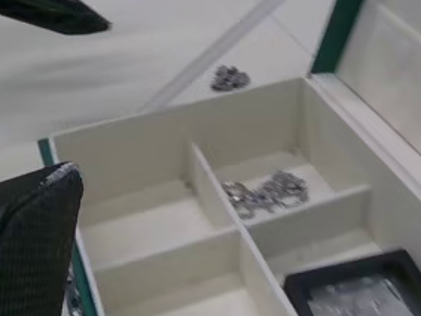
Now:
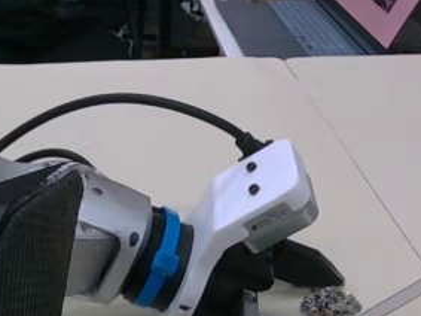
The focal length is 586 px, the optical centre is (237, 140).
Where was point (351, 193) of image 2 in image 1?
[245, 11]
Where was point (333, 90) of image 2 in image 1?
out of view
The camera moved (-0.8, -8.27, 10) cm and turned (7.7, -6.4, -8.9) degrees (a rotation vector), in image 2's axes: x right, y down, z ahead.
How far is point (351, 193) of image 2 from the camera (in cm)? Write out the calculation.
Match in image 1: (245, 11)
Lens distortion: small
Corrected for the turn = (245, 11) rotated by (-7.7, 6.4, 8.9) degrees = (324, 98)
Parallax in y = 98 − 193 = -95 px
Pixels from centre = 98 − 140 = -42 px
Depth = (focal length × move down − pixels from centre × move ahead) / parallax = (586 × (-8.27) − (-42) × 10) / (-95) = (-4846.22 − (-420)) / (-95) = -4426.22 / (-95) = 46.6 cm
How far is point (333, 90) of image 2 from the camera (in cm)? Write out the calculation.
Match in image 1: out of view, so can't triangulate
Depth ≈ 62.1 cm
